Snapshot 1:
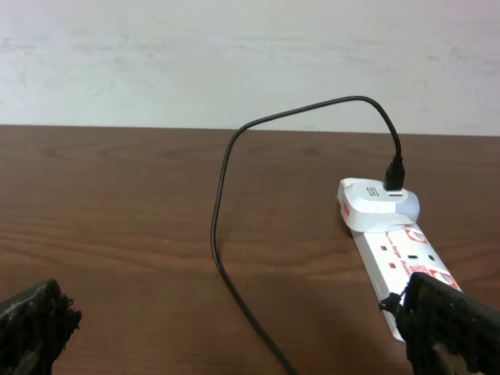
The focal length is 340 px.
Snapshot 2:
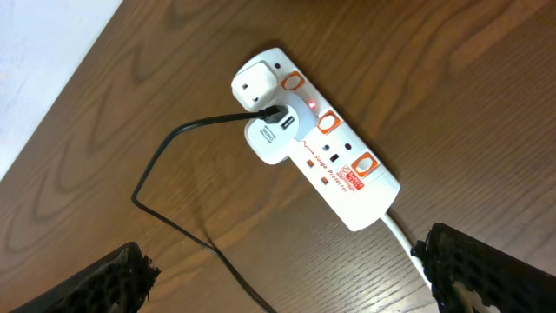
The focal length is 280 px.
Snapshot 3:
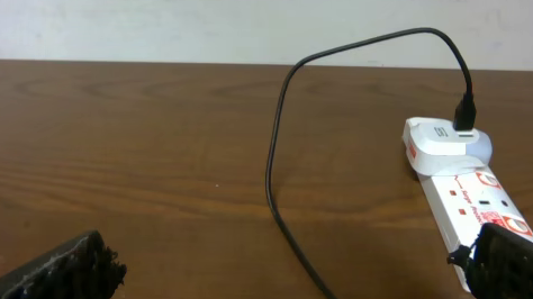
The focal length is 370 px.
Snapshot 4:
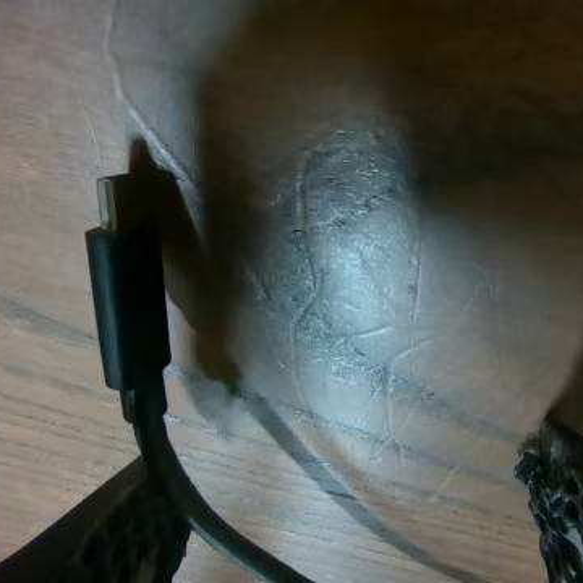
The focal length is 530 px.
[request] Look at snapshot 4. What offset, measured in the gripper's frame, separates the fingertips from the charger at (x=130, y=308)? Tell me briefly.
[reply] 2.8 cm to the left, 3.9 cm up and 0.8 cm back to reach the charger at (x=130, y=308).
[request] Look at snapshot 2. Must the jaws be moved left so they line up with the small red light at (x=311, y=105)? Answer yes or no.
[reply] No.
